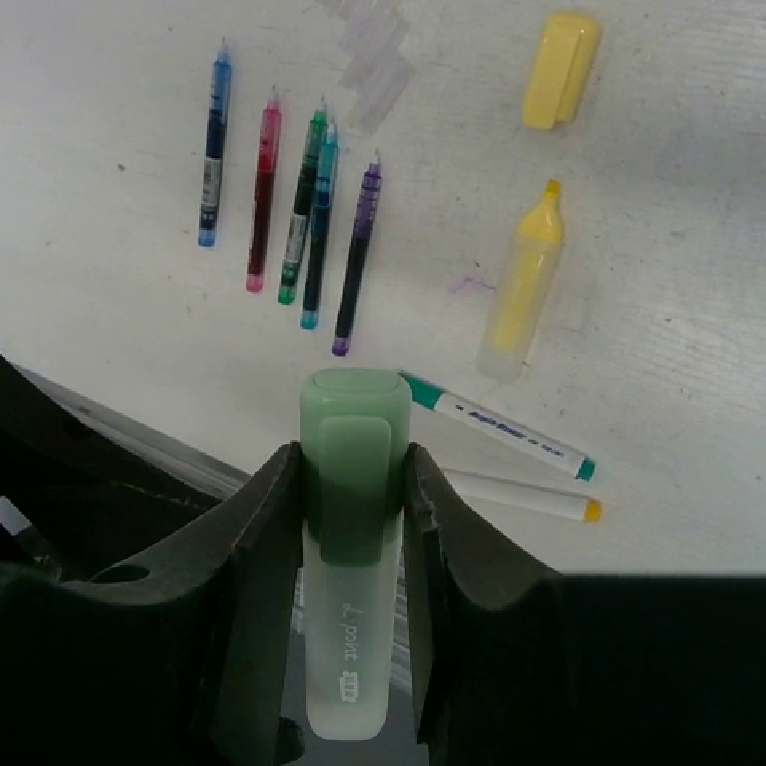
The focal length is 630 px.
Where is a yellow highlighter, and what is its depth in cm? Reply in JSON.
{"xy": [529, 270], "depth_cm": 29.8}
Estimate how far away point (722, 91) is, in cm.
24.7
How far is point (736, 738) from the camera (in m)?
0.030
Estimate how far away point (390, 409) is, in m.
0.130
